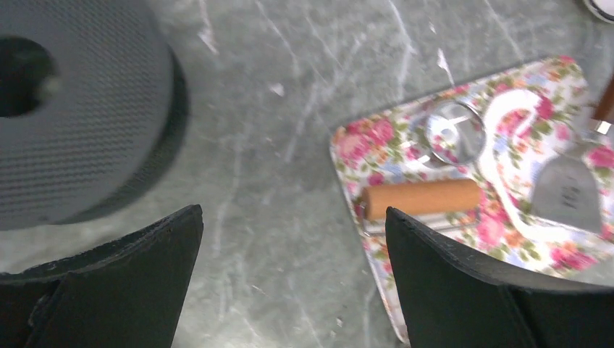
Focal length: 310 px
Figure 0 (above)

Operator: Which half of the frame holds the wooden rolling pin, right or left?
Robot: right
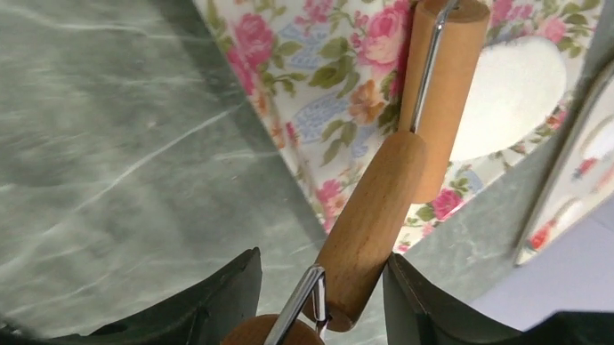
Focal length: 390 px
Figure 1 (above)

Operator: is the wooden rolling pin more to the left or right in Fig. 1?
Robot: right
